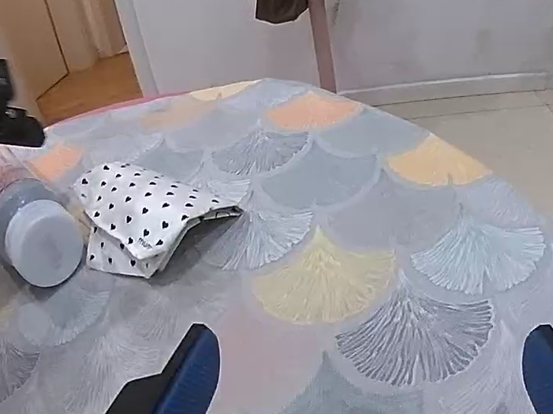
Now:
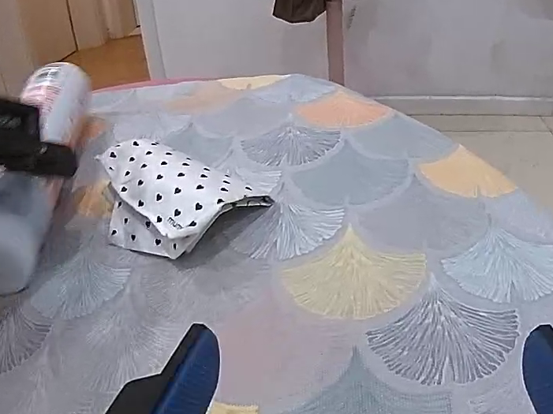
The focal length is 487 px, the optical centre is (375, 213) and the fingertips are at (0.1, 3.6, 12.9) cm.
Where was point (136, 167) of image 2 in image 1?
[107, 191]
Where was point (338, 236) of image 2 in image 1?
[307, 239]
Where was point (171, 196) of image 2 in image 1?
[140, 217]
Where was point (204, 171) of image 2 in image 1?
[171, 188]
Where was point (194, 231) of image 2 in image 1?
[162, 249]
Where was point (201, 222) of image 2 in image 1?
[168, 240]
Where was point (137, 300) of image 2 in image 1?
[117, 321]
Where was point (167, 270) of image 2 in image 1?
[143, 290]
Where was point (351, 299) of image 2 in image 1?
[320, 302]
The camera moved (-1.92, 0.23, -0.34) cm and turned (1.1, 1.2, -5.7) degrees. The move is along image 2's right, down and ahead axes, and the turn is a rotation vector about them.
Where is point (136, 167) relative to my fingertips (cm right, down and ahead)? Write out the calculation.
Same point in image 1: (107, 191)
Lens distortion: too large to triangulate
Depth ≈ 21.2 cm
Right of the camera ≈ -11.4 cm
Down from the camera ≈ -2.2 cm
Offset = (right, down, depth) - fingertips = (-11.4, -2.2, 21.2) - (0.1, 3.6, 12.9) = (-11.5, -5.8, 8.3) cm
Between the fingers? no
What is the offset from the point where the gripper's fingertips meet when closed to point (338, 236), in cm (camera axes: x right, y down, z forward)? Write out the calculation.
Same point in image 1: (307, 239)
Lens distortion: small
Without the rotation = (307, 239) rotated by (-1.1, -1.2, 5.7) degrees = (294, 241)
Parallax in x = 294 - 338 = -44 px
Pixels from centre = 294 - 375 = -81 px
Depth = (focal length * move right - pixels from centre * move ahead) / parallax = (487 * (-1.92) - (-81) * (-0.34)) / (-44) = (-935.04 - 27.54) / (-44) = -962.58 / (-44) = 21.9 cm
Right of the camera = (x - centre x) * depth / focal length = (338 - 375) * 21.9 / 487 = -1.7 cm
Down from the camera = (y - centre y) * depth / focal length = (236 - 213) * 21.9 / 487 = 1.0 cm
Offset = (right, down, depth) - fingertips = (-1.7, 1.0, 21.9) - (0.1, 3.6, 12.9) = (-1.8, -2.6, 9.0) cm
Between the fingers? no
